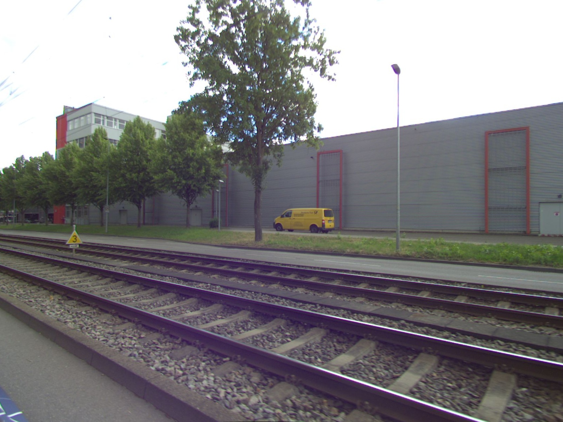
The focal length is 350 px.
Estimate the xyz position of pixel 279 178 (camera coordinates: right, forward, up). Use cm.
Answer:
(-26, 3866, 347)

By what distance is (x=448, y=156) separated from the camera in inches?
1146

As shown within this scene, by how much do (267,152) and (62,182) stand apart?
137ft

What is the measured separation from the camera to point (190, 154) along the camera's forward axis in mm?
33991

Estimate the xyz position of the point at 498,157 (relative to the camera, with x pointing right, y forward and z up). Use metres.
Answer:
(16.22, 27.17, 3.89)

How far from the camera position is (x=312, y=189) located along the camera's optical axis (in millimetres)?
36257

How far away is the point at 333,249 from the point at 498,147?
1784cm

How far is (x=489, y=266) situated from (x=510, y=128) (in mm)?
18357

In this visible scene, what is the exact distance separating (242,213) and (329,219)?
1664cm

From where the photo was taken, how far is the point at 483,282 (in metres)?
8.97

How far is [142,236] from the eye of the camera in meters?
35.8

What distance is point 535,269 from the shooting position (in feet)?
40.4

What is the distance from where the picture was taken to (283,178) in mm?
38315

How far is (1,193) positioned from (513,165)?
84.8m

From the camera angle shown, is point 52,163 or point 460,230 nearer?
point 460,230

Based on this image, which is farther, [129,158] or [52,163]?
[52,163]

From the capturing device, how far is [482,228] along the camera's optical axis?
90.5 ft

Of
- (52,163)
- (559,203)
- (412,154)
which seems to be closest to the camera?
(559,203)

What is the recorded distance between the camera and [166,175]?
109 feet

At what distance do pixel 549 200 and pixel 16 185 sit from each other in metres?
69.2

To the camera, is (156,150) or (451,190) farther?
(156,150)

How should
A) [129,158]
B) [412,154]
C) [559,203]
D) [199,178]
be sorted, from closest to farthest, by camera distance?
[559,203] < [412,154] < [199,178] < [129,158]

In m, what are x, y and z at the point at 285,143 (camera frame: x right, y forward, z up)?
(0.23, 23.87, 4.45)
